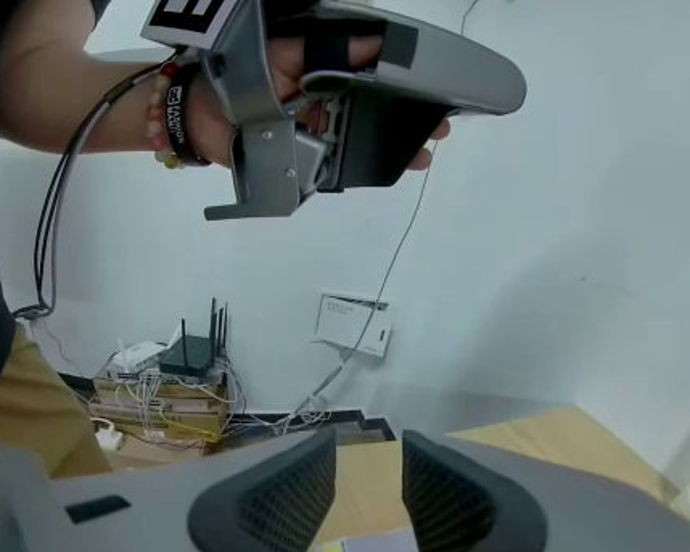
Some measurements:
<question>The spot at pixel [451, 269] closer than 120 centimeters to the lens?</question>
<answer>yes</answer>
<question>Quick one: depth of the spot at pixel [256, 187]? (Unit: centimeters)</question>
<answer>about 13 centimeters</answer>
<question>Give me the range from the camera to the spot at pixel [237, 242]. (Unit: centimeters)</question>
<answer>about 91 centimeters</answer>
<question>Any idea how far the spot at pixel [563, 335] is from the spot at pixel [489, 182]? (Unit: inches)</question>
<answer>about 22 inches</answer>
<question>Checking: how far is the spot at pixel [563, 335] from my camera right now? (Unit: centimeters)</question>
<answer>about 41 centimeters</answer>
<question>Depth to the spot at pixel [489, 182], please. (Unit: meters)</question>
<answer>about 0.72 meters</answer>
